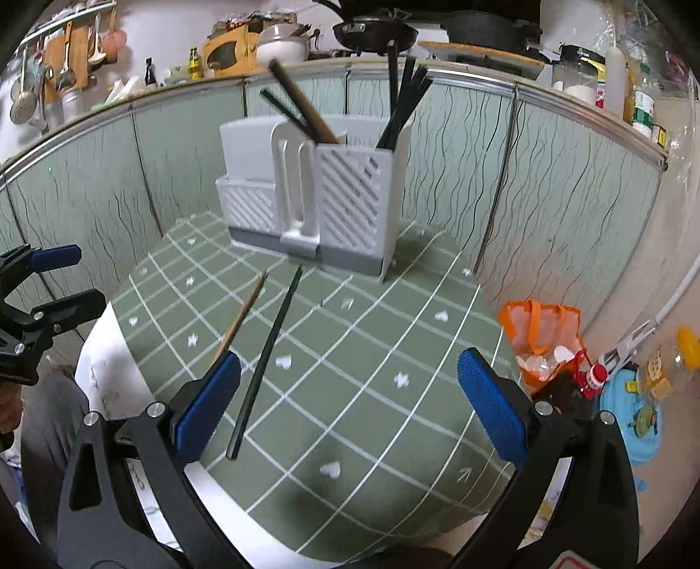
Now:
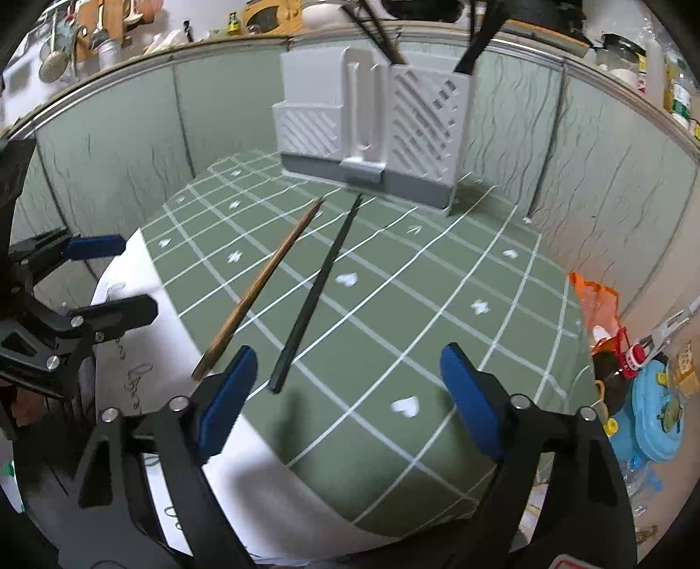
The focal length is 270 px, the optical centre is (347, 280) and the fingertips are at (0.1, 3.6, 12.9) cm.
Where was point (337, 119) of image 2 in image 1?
[273, 197]
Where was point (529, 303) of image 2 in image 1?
[451, 371]
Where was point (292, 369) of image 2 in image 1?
[243, 441]
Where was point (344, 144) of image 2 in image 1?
[282, 220]
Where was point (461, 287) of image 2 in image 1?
[385, 362]
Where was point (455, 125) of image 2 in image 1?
[380, 201]
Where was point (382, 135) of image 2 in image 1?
[314, 211]
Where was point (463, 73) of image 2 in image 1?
[386, 149]
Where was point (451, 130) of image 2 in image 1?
[376, 206]
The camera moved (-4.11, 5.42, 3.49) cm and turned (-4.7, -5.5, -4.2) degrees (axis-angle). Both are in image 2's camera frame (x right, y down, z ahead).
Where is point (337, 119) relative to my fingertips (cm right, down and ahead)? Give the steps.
In image 1: (273, 197)
Lens distortion: too large to triangulate
Depth ≈ 26.7 cm
Right of the camera ≈ -1.1 cm
Down from the camera ≈ -18.3 cm
Offset = (right, down, depth) - fingertips = (-1.1, -18.3, 26.7) - (0.1, 3.6, 12.9) = (-1.2, -21.9, 13.8) cm
Would the fingertips close on that exact spot? no
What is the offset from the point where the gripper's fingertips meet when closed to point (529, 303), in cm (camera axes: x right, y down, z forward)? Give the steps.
In image 1: (451, 371)
Lens distortion: too large to triangulate
Depth ≈ 19.7 cm
Right of the camera ≈ 16.0 cm
Down from the camera ≈ 2.0 cm
Offset = (right, down, depth) - fingertips = (16.0, 2.0, 19.7) - (0.1, 3.6, 12.9) = (15.9, -1.6, 6.8) cm
Would the fingertips close on that exact spot? no
